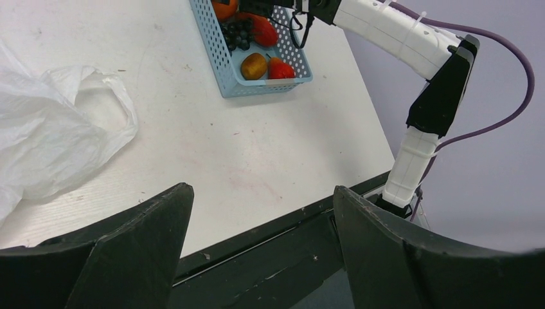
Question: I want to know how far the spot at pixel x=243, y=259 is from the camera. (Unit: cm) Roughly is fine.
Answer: 52

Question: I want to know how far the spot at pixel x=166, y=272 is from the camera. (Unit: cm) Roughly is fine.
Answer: 11

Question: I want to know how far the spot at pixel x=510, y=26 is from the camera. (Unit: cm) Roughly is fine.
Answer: 64

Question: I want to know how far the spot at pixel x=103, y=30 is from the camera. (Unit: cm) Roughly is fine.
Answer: 50

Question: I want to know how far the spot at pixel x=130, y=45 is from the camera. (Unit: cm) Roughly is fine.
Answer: 51

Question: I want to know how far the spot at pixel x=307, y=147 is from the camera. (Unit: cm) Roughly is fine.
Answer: 69

